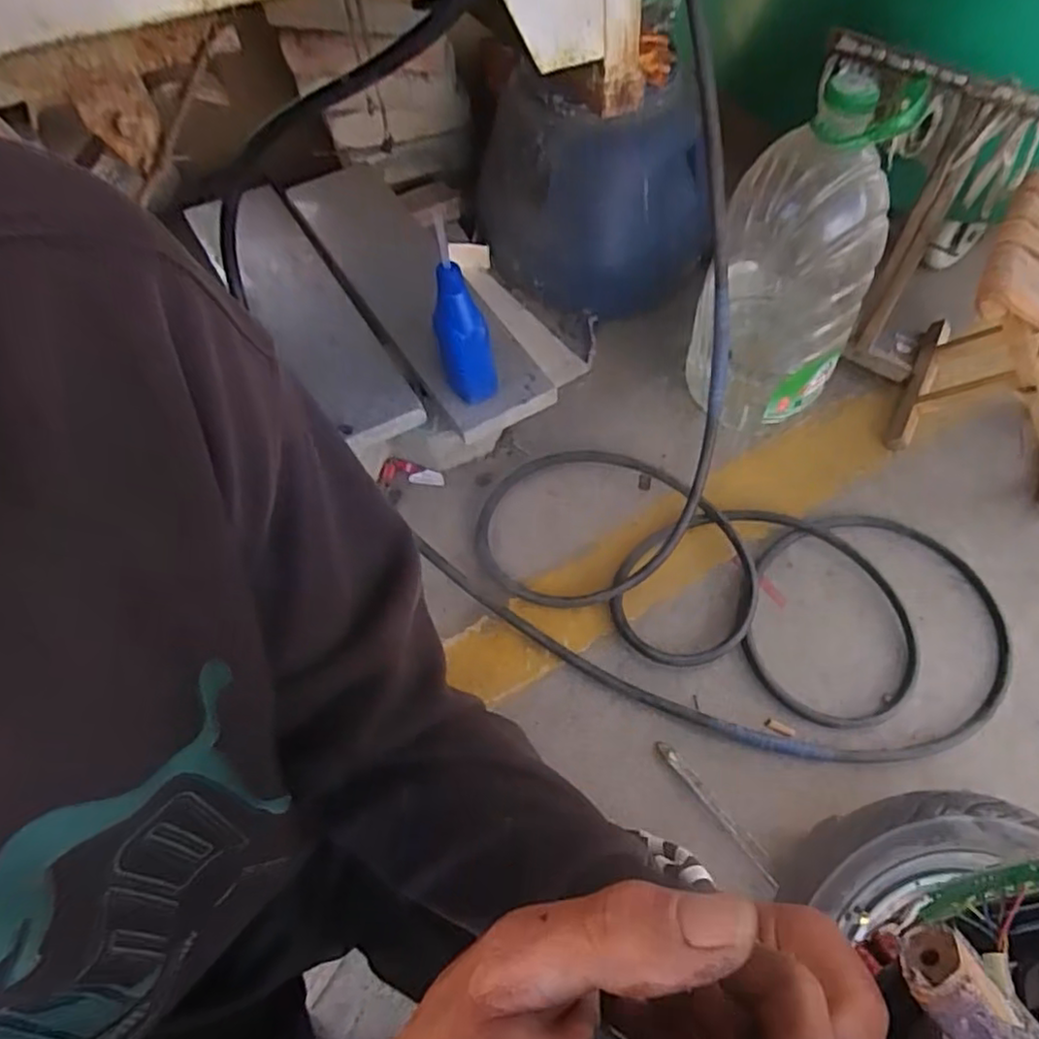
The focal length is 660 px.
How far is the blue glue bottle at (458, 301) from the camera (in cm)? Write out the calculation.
Edges: (436, 213), (477, 404)
Real span ≈ 24.2 cm
Apparent span = √((477 − 436)² + (404 − 213)²) = 195 px
Distance = focal length × real span ÷ apparent span = 660 × 24.2 ÷ 195 = 81.9 cm
